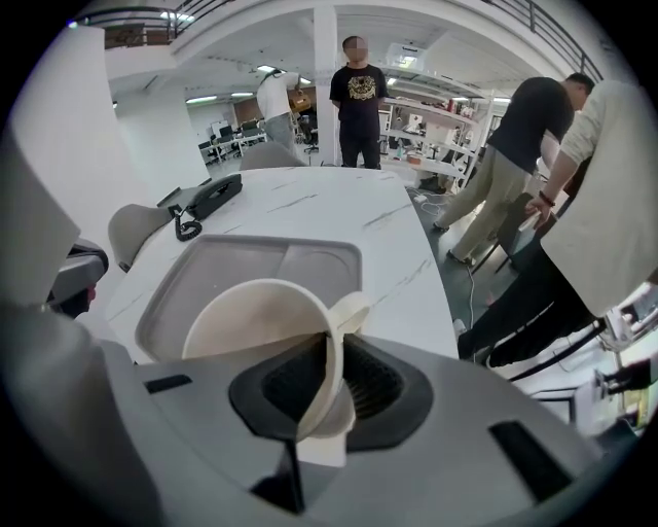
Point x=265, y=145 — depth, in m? 0.763 m
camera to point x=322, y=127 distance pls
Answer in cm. 166.3 cm
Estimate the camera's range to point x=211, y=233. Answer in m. 0.299 m
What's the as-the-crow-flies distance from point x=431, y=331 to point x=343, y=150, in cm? 167.9 cm
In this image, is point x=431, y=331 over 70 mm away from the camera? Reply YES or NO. YES
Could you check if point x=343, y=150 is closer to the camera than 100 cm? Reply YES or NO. NO
